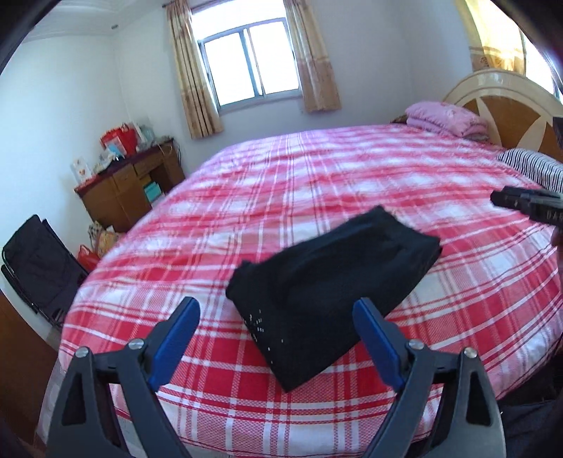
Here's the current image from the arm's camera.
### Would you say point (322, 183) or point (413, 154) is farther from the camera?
point (413, 154)

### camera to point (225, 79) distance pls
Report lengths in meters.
1.89 m

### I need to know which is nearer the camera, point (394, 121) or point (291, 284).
point (291, 284)

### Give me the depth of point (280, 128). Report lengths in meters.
2.12 m

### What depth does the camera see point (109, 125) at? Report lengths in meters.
1.66 m

